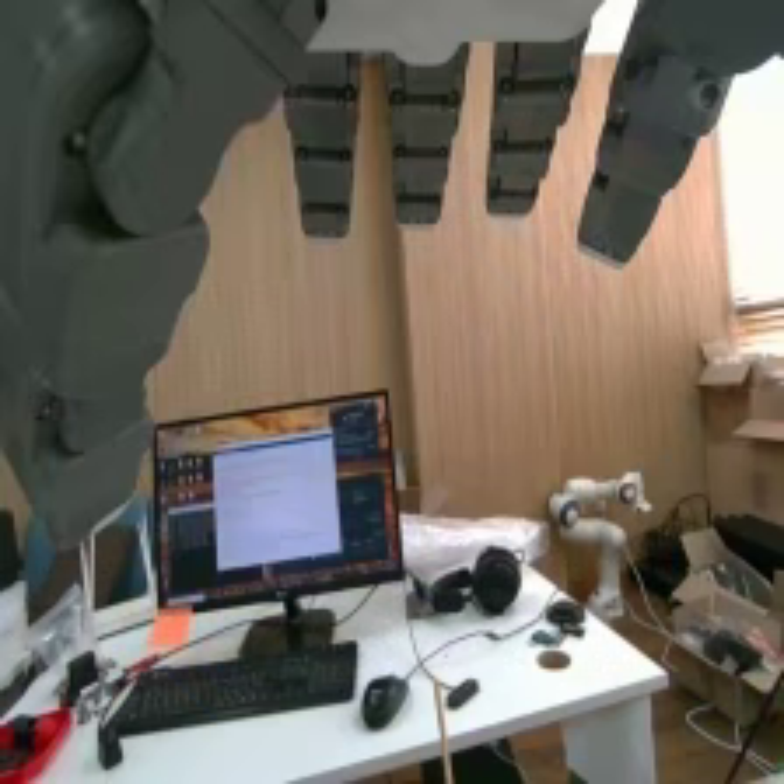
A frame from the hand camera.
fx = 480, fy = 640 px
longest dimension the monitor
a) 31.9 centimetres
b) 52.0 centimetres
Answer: b)
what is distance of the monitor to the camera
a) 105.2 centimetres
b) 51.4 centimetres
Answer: a)
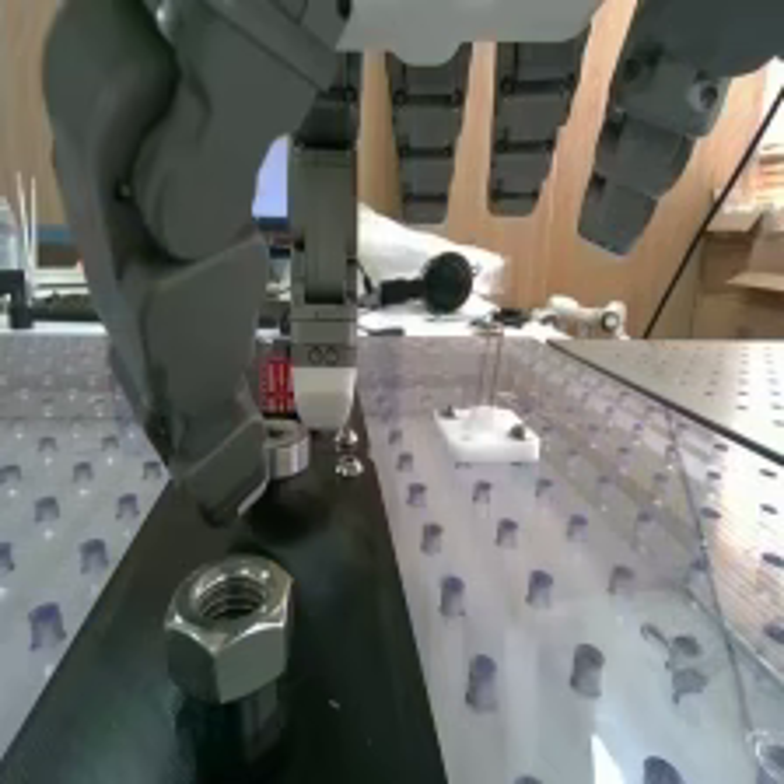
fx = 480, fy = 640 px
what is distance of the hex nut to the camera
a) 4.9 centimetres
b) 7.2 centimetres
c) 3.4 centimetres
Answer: b)
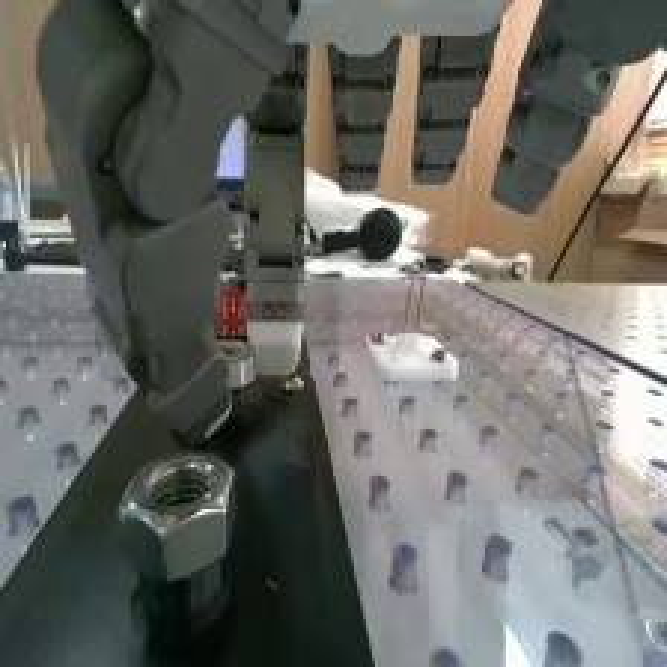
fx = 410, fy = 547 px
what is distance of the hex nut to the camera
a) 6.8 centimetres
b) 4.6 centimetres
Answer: a)
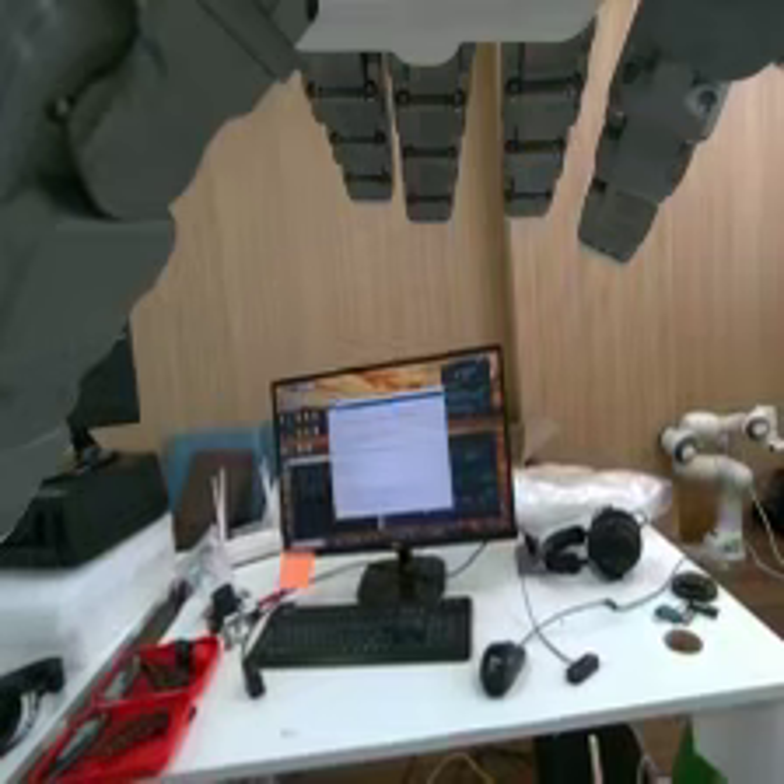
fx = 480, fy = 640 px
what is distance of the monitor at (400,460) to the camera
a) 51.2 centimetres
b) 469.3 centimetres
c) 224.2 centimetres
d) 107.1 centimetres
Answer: d)
